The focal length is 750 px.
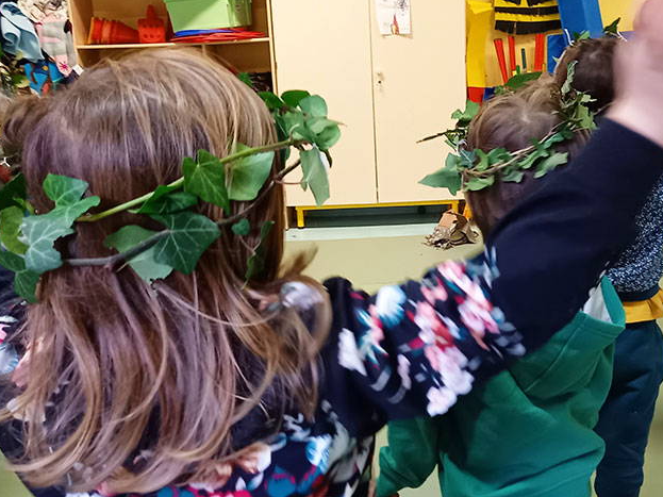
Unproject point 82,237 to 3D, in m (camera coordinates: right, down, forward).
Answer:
(-0.22, -0.01, 0.70)

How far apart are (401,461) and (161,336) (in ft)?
1.75

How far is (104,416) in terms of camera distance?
70cm

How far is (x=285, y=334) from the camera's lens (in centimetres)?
68

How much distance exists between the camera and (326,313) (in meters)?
0.68

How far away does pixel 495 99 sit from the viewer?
123cm

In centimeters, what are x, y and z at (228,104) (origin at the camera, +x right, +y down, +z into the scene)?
(-9, -13, 70)

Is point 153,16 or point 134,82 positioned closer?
point 134,82

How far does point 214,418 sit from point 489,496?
1.63 ft

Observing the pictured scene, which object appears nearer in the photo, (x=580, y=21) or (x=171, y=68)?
(x=171, y=68)

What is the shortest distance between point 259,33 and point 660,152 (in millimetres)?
4729

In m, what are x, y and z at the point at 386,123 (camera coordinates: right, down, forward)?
(0.37, -0.83, 4.96)

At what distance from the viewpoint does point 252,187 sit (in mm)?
667

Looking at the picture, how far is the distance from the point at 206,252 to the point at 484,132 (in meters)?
0.61

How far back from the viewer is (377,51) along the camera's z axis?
484 cm

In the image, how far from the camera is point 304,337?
2.22 feet

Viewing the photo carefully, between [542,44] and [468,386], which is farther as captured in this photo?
[542,44]

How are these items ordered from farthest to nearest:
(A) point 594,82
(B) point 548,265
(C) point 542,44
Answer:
(C) point 542,44, (A) point 594,82, (B) point 548,265

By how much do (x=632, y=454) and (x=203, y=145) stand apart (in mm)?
1258

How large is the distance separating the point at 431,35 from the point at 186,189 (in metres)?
4.42

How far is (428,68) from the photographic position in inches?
191

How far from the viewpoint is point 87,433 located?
0.70 metres

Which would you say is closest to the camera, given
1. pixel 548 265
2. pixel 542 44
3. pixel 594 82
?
pixel 548 265
